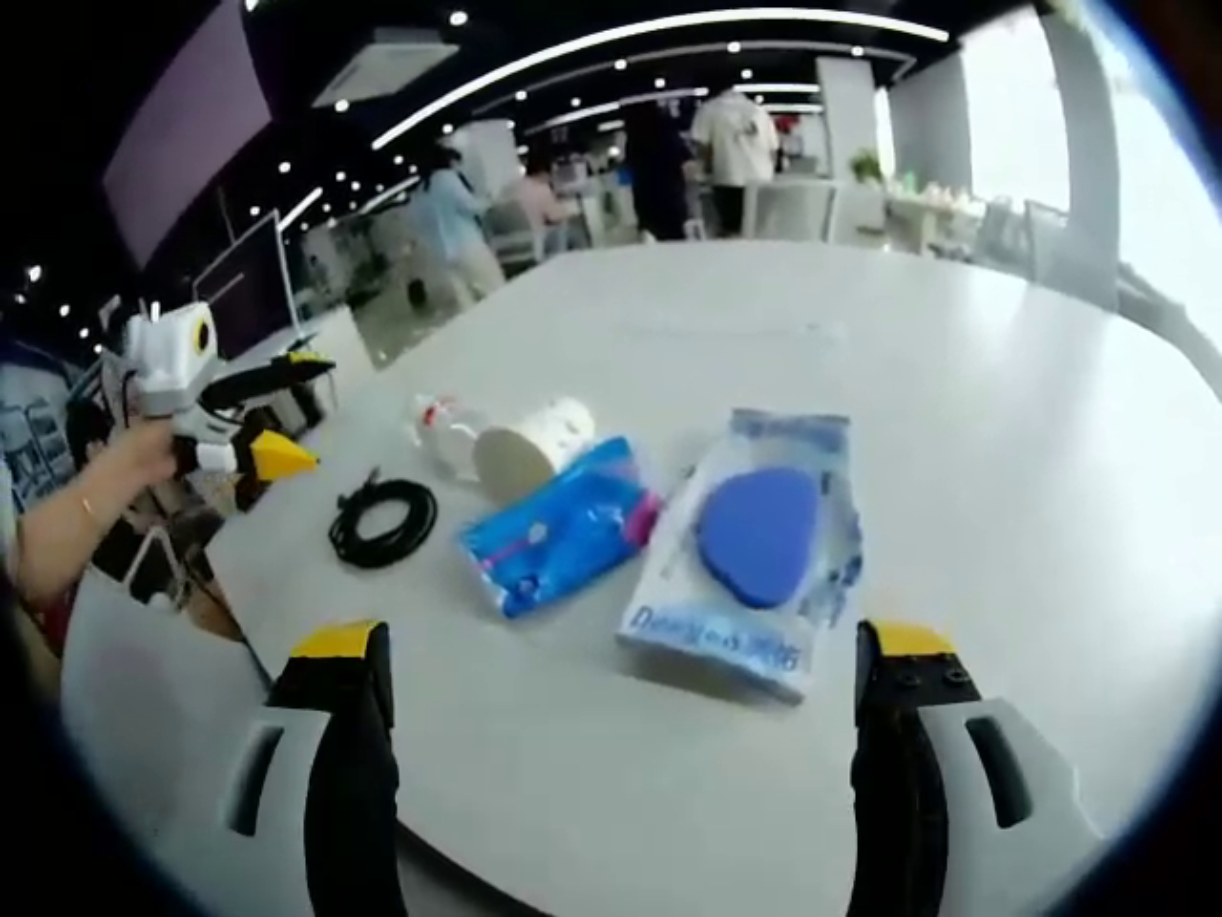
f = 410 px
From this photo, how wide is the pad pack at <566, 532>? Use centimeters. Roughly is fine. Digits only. 7
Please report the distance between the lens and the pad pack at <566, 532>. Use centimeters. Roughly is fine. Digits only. 25
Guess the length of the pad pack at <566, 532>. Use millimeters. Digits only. 121
